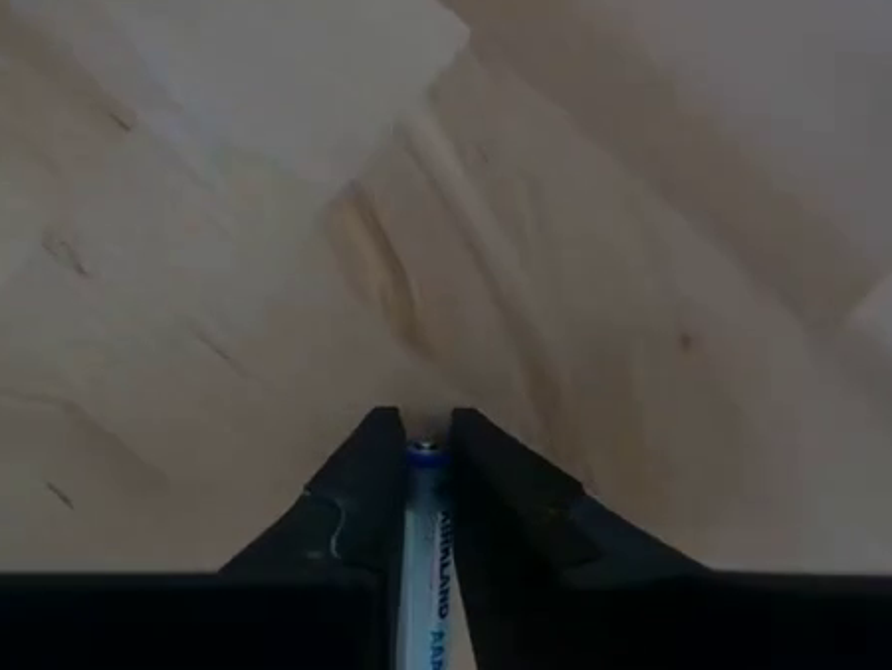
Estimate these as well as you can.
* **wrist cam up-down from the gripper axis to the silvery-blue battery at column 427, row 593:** Down 2.4 cm
